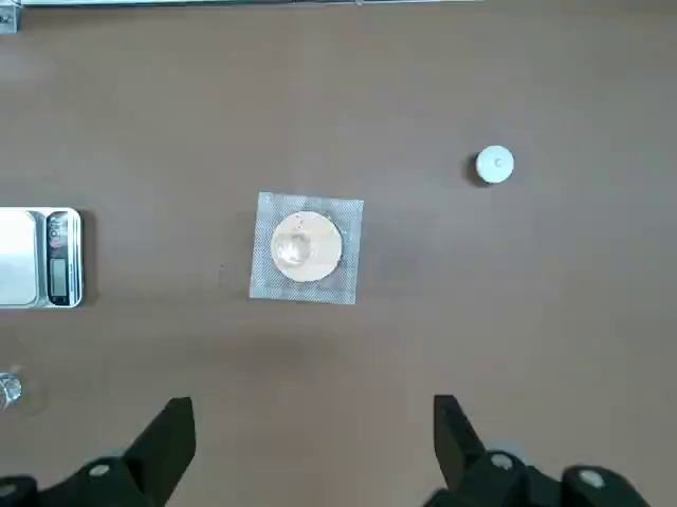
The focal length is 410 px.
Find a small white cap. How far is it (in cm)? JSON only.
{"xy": [495, 165], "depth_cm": 56.8}
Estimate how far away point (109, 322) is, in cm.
62.0
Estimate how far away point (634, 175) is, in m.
0.587
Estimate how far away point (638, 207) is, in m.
0.589
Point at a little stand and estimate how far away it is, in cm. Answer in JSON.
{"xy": [307, 247], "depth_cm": 47.7}
